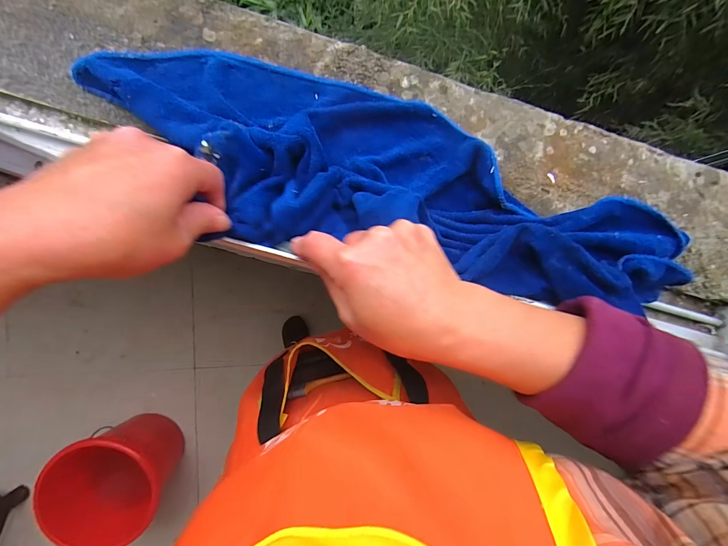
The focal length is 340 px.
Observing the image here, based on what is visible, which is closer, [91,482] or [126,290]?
[91,482]

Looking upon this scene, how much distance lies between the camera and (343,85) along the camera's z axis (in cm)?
29.3

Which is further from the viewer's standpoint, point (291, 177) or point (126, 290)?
point (126, 290)

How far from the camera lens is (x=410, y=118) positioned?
29.7 centimetres

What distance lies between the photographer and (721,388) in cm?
18.7

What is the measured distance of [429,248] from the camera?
0.215m

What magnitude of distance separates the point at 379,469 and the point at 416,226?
0.147 m

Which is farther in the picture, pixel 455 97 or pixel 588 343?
pixel 455 97

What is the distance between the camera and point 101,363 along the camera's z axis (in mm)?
1184

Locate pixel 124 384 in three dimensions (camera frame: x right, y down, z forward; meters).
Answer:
(-0.841, 0.394, 1.201)

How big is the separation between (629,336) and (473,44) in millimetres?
2793

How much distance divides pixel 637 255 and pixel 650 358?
139 mm

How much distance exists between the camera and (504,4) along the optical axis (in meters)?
2.242

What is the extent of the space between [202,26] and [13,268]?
251 millimetres

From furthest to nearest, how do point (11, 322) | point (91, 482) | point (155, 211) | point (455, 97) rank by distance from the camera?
point (11, 322) → point (91, 482) → point (455, 97) → point (155, 211)

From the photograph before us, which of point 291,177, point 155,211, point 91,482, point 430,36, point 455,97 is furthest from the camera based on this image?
point 430,36

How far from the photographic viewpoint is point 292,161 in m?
0.272

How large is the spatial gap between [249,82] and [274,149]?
7.5 cm

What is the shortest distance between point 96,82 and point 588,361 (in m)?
0.394

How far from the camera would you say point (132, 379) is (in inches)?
47.21

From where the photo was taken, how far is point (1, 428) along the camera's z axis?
3.611 ft

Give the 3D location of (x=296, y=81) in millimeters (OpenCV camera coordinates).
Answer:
(-57, -163, 290)

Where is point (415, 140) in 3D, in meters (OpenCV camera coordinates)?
(0.045, -0.116, 0.301)
